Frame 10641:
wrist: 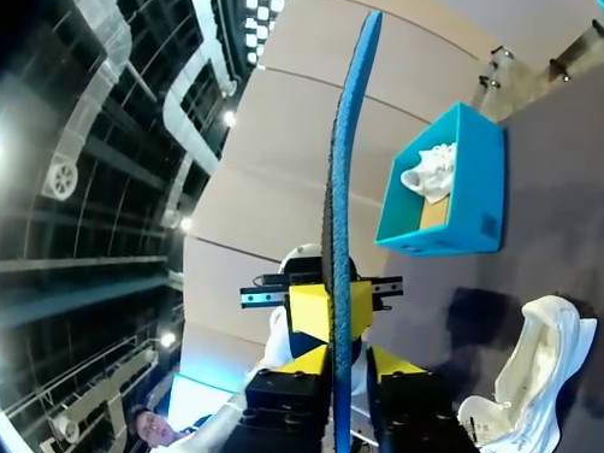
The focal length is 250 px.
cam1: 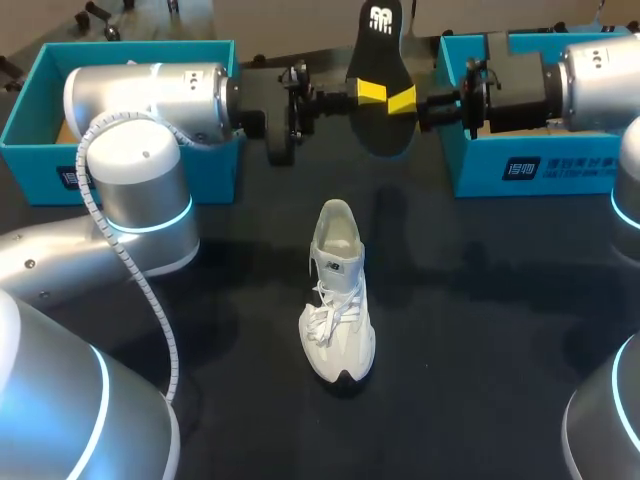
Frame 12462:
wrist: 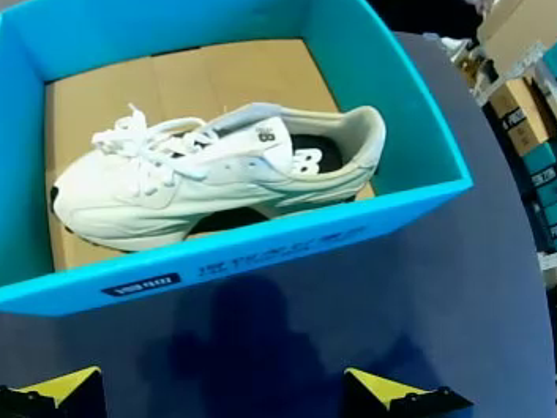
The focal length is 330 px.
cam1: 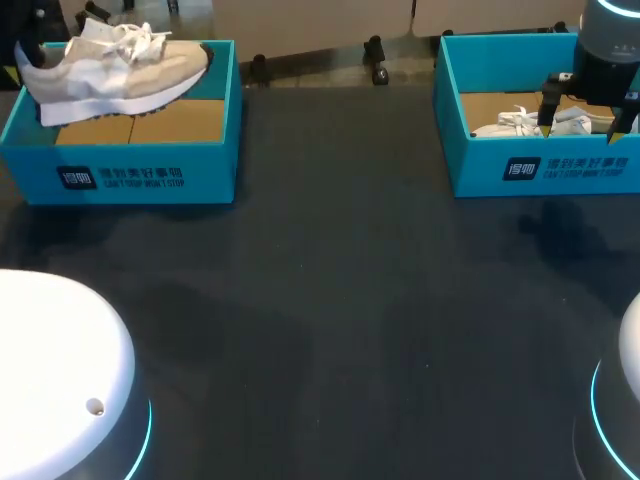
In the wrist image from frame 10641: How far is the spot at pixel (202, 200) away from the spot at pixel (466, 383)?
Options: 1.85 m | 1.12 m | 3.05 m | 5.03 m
1.85 m

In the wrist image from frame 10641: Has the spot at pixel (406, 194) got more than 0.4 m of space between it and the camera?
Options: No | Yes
Yes

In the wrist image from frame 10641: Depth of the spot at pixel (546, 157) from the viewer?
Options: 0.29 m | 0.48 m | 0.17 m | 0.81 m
0.29 m

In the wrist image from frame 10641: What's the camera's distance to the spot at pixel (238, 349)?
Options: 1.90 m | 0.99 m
1.90 m

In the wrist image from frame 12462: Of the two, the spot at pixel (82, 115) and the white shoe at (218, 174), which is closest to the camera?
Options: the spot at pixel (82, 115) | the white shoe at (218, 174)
the white shoe at (218, 174)

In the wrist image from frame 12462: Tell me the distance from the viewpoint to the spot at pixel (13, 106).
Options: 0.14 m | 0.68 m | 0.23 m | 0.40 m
0.23 m

